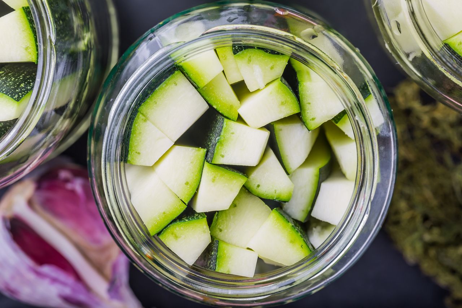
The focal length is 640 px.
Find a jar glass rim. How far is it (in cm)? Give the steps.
Position in the image: (361, 177)
Edge pixels: (94, 187), (375, 143)
Apparent size = √((375 - 94)² + (187 - 143)²) = 284 px
True size ≈ 8.0 cm
Depth = focal length · true size / apparent size = 640 · 8.0 / 284 = 18.0 cm
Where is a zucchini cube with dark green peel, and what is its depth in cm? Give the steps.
Position in the image: (309, 180)
Edge pixels: (293, 218), (325, 137)
Apparent size = √((325 - 293)² + (218 - 137)²) = 87 px
True size ≈ 2.5 cm
Depth = focal length · true size / apparent size = 640 · 2.5 / 87 = 18.4 cm
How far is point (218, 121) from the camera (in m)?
0.172
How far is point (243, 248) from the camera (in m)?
0.180
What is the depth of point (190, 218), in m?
0.176
